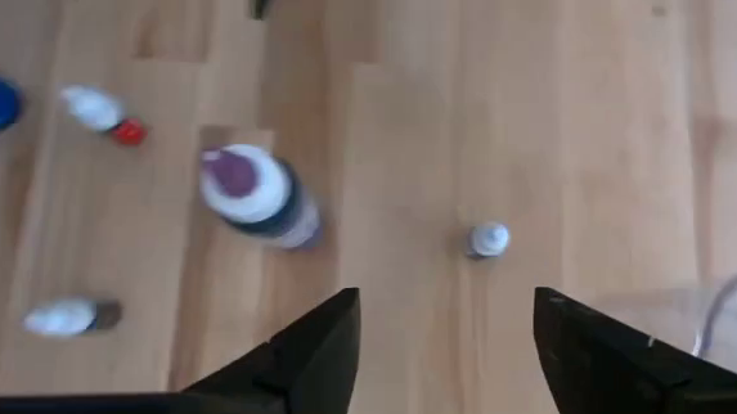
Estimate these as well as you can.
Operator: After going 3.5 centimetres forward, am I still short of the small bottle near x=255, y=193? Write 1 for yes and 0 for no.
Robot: 1
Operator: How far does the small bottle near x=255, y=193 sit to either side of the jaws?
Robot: Roughly 0.066 metres to the left.
